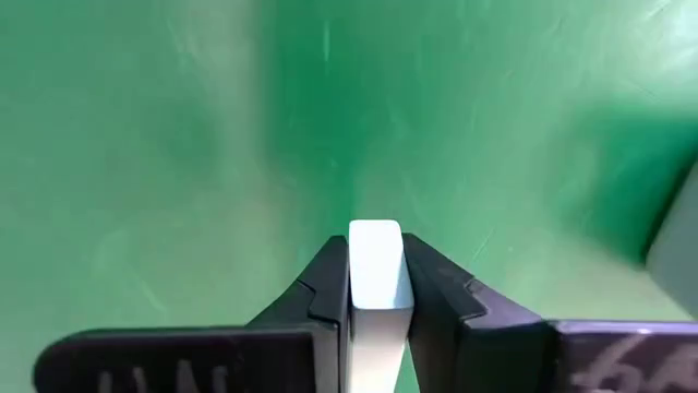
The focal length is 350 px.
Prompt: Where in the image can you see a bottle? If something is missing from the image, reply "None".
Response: None

